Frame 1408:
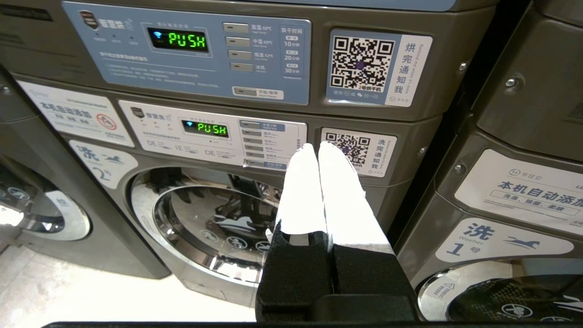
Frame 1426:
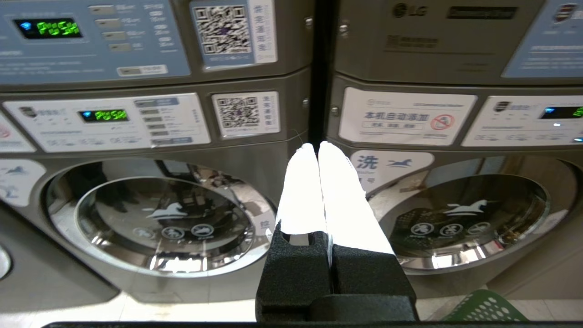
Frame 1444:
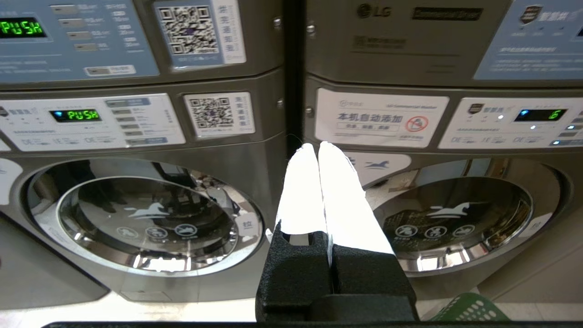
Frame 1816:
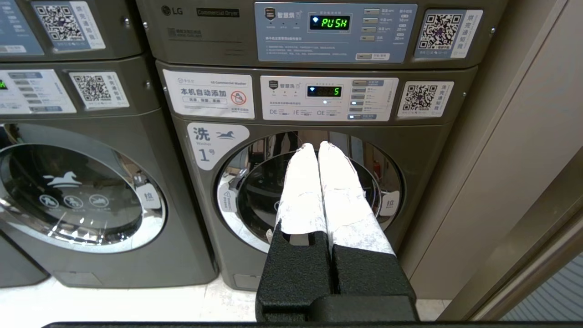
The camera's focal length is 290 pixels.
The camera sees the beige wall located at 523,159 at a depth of 0.722 metres.
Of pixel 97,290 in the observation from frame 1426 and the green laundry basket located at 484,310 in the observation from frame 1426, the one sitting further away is pixel 97,290 in the observation from frame 1426.
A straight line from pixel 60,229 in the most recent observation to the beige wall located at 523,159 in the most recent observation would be 1.372 metres long.
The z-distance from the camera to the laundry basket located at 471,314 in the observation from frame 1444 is 0.892 metres.
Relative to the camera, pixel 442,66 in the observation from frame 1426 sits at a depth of 0.395 metres.
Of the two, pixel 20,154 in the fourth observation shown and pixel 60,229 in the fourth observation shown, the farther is pixel 60,229 in the fourth observation shown.
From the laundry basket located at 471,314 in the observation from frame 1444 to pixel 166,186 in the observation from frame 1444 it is 0.949 metres.
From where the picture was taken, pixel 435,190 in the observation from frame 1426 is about 0.622 metres away.
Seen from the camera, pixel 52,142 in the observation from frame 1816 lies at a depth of 0.735 metres.
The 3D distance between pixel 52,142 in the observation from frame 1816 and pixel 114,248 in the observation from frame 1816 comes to 0.442 metres.
